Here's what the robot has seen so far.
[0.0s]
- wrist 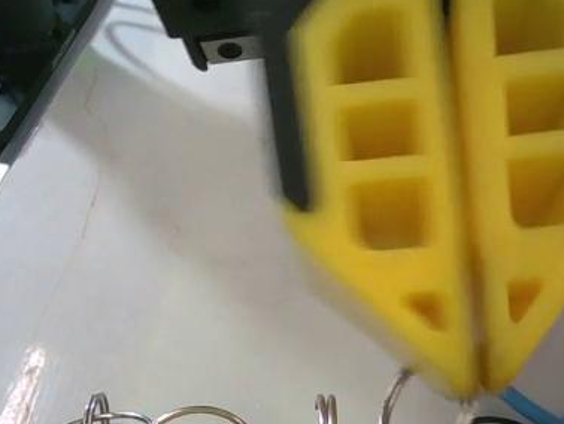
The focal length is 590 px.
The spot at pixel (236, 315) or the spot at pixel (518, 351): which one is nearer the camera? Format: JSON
{"value": "spot at pixel (518, 351)"}
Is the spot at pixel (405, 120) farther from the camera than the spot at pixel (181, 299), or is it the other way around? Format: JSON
{"value": "spot at pixel (181, 299)"}
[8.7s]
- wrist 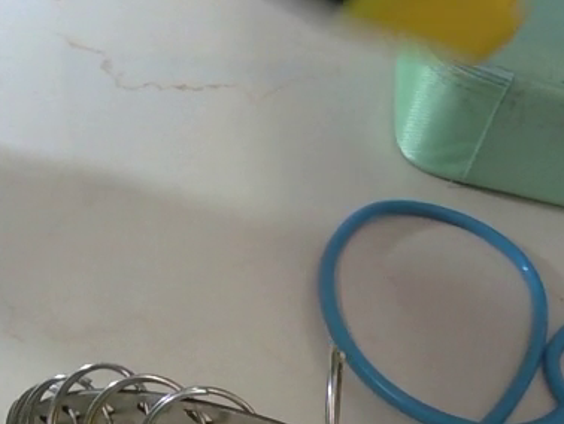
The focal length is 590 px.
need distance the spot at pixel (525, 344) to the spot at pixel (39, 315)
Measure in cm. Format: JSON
{"value_cm": 25.0}
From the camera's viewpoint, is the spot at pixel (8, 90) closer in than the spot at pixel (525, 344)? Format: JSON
{"value": false}
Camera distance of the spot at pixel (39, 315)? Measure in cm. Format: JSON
{"value_cm": 27.9}
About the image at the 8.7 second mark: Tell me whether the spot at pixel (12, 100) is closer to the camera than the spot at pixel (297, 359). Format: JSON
{"value": false}
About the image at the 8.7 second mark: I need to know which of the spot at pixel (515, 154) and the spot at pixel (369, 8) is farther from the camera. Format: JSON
{"value": "spot at pixel (515, 154)"}
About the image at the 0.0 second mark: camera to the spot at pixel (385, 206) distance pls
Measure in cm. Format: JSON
{"value_cm": 8.7}
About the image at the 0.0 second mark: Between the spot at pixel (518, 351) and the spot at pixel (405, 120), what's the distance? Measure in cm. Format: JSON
{"value_cm": 3.7}
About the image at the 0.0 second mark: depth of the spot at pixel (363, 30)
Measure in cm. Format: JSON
{"value_cm": 8.7}
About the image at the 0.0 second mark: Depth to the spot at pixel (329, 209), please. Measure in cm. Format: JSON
{"value_cm": 8.3}
